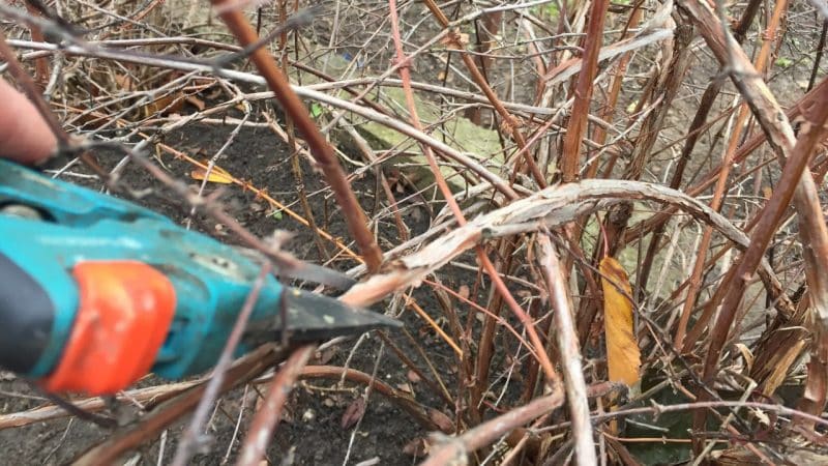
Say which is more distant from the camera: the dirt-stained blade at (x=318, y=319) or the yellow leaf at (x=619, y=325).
the yellow leaf
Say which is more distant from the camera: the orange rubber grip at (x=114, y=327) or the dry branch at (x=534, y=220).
the dry branch
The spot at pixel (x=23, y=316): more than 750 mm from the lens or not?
no
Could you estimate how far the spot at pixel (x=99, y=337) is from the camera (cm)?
approx. 29.8 cm
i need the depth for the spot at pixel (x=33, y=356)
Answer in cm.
approx. 29.8 cm
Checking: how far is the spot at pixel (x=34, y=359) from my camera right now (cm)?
approx. 29.8 cm
